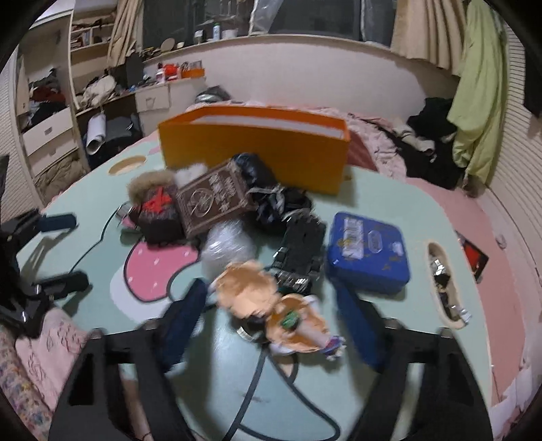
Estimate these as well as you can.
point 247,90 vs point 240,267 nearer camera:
point 240,267
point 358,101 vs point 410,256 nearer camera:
point 410,256
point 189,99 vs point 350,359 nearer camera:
point 350,359
